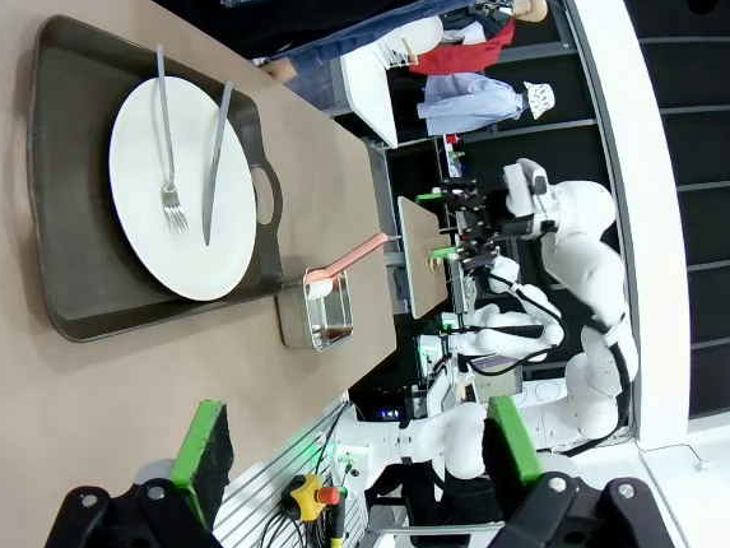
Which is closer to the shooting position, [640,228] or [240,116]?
[240,116]

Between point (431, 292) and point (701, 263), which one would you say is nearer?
point (431, 292)

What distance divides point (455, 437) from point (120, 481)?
0.851 metres

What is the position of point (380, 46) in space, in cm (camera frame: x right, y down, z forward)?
(6.3, -87.5, 163.7)

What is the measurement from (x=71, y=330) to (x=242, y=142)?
1.262 ft

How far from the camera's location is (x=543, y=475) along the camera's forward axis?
11.2 centimetres

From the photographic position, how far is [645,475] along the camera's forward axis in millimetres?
3486

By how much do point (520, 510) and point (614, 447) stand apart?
16.996 feet

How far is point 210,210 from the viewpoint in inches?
20.56

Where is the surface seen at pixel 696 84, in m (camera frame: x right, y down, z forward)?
(3.441, -1.964, 3.631)

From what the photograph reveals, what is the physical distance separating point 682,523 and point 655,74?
4.140 metres

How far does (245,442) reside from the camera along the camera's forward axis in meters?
0.544

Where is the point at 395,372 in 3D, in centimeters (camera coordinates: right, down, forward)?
(14.3, 45.8, 211.7)

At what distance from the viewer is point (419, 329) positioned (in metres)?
2.249

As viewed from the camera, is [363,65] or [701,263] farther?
[701,263]

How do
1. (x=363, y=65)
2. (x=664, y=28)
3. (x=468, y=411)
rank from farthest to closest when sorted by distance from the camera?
(x=664, y=28)
(x=363, y=65)
(x=468, y=411)

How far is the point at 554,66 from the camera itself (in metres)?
4.191

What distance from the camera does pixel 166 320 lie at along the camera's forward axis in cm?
41.7

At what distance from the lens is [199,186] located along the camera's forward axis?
0.510m

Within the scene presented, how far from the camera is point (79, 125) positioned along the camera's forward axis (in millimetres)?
354

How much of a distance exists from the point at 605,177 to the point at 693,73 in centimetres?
158.9

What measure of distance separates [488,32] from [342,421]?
1.927 m

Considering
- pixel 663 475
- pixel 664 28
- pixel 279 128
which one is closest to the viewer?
pixel 279 128
